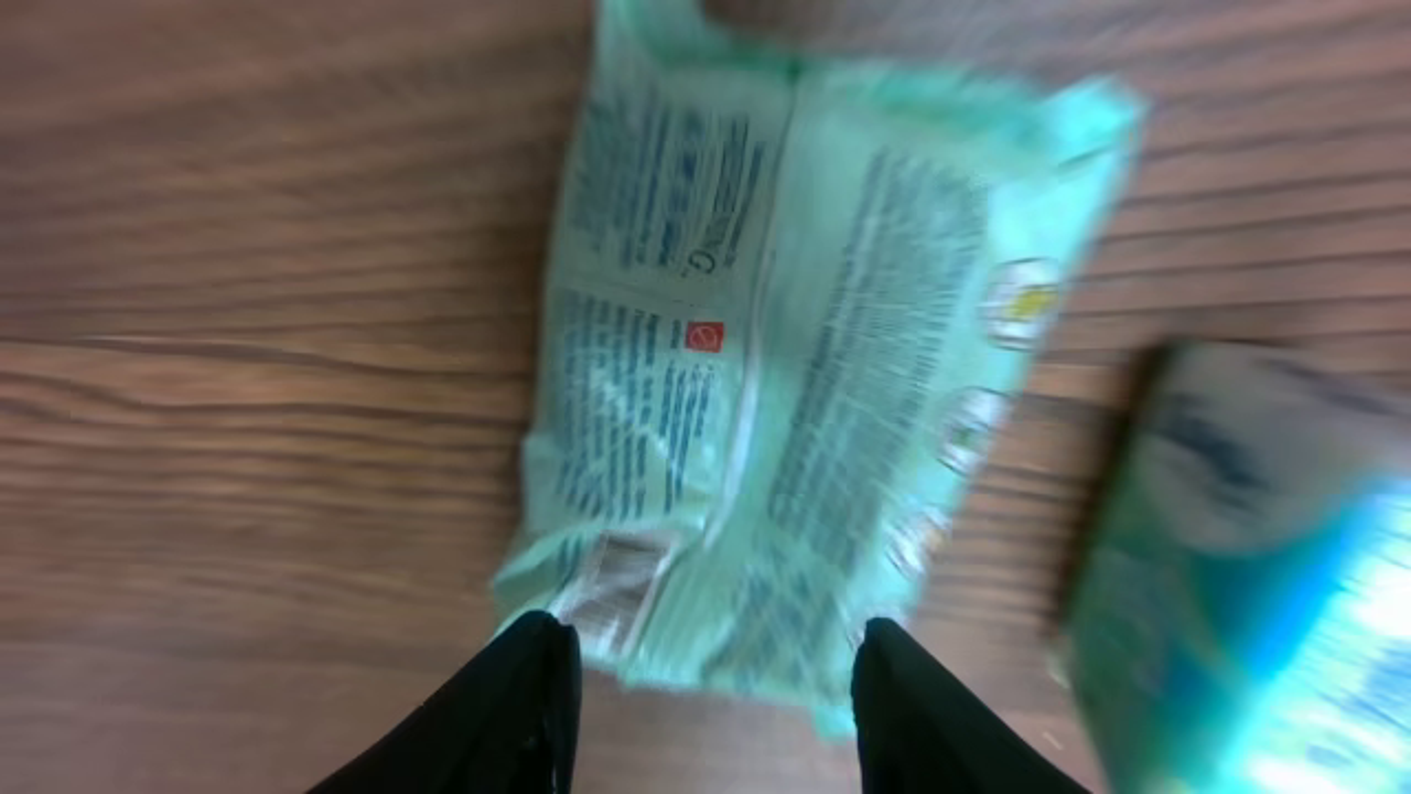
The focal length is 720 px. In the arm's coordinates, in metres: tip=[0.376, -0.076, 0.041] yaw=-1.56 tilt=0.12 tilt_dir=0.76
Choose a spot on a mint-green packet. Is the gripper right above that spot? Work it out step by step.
Mint-green packet: at (830, 210)
Spot straight below the gripper: (721, 501)
Offset right in the picture ≈ 0.016 m
Offset up in the picture ≈ 0.053 m
Picture right, in the arm's axes = (cos(yaw), sin(yaw)) = (cos(-1.56), sin(-1.56)) = (0.011, -1.000)
Picture up, in the arm's axes = (-sin(yaw), cos(yaw)) = (1.000, 0.011)
Move = offset right × picture right + offset up × picture up = 0.016 × (0.011, -1.000) + 0.053 × (1.000, 0.011) = (0.053, -0.015) m
Target = tip + move = (0.376, -0.076) + (0.053, -0.015) = (0.429, -0.091) m
Distance to move = √(0.053² + (-0.015)²) = 0.055 m
Lined up (within 0.02 m)? 0.055 ≥ 0.02, so no
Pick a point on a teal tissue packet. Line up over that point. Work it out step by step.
Teal tissue packet: at (1237, 658)
Spot straight below the gripper: (721, 501)
Offset right in the picture ≈ 0.072 m
Offset up in the picture ≈ -0.001 m
Picture right, in the arm's axes = (cos(yaw), sin(yaw)) = (cos(-1.56), sin(-1.56)) = (0.011, -1.000)
Picture up, in the arm's axes = (-sin(yaw), cos(yaw)) = (1.000, 0.011)
Move = offset right × picture right + offset up × picture up = 0.072 × (0.011, -1.000) + (-0.001) × (1.000, 0.011) = (0.000, -0.072) m
Target = tip + move = (0.376, -0.076) + (0.000, -0.072) = (0.376, -0.148) m
Distance to move = √(0.000² + (-0.072)²) = 0.072 m
Lined up before moving (within 0.02 m)? 0.072 ≥ 0.02, so no
